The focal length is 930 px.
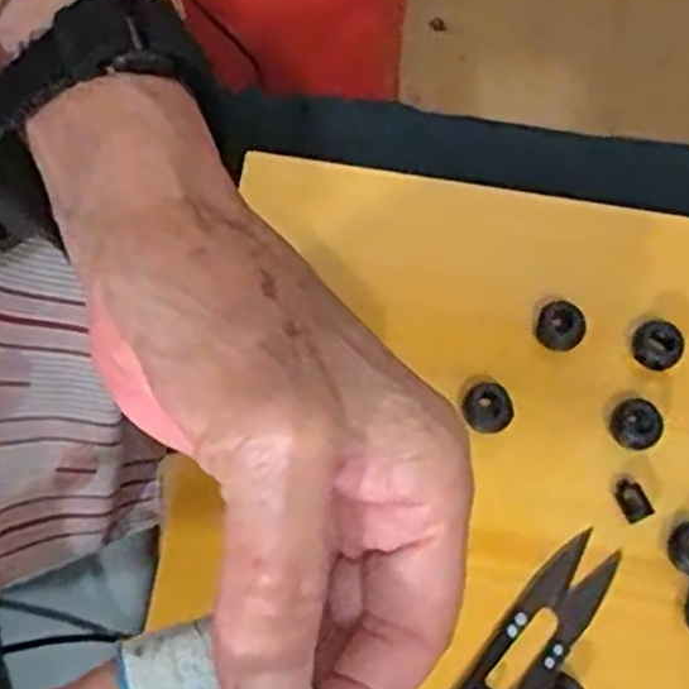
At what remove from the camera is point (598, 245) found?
0.347 meters

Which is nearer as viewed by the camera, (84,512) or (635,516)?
(635,516)

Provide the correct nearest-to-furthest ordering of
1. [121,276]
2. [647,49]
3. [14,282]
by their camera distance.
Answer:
[121,276] < [14,282] < [647,49]

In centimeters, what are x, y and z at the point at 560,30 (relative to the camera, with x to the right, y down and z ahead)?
(23.5, -34.0, 101.7)

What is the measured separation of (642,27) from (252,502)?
980 mm

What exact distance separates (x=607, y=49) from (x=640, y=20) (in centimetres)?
5.1

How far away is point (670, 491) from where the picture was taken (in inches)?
12.64

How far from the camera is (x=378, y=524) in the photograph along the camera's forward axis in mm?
193

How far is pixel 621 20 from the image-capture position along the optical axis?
1008 mm

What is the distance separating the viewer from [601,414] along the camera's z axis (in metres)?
0.331

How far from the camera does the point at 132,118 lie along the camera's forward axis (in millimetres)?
199

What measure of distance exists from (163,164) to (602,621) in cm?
21.3

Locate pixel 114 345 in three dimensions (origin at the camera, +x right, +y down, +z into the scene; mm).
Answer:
(-49, 0, 199)

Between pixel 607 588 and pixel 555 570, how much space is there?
0.018 metres

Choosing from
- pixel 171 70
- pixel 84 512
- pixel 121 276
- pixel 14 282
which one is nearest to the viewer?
pixel 121 276

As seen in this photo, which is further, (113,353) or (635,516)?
(635,516)

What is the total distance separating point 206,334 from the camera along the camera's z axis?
170 mm

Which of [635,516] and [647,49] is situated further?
[647,49]

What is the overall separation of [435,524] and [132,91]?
0.367 ft

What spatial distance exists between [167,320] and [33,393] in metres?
0.163

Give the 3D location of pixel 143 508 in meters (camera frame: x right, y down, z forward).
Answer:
(-0.089, 0.073, 0.413)

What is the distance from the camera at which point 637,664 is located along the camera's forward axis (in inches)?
11.98

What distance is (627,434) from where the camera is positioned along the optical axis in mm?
321
